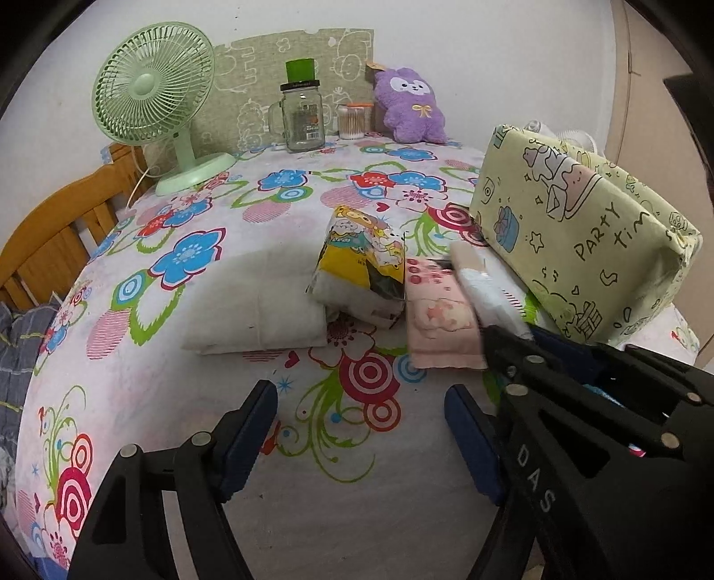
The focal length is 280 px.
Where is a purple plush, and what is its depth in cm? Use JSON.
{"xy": [411, 106], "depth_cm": 43.0}
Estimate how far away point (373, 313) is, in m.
0.14
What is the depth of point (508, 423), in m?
0.07
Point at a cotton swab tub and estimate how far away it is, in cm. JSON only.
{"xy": [352, 120], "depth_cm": 46.8}
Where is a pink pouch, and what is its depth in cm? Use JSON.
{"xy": [440, 325], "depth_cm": 14.2}
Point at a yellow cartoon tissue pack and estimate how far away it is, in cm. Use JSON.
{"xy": [361, 272], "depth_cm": 13.4}
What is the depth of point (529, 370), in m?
0.08
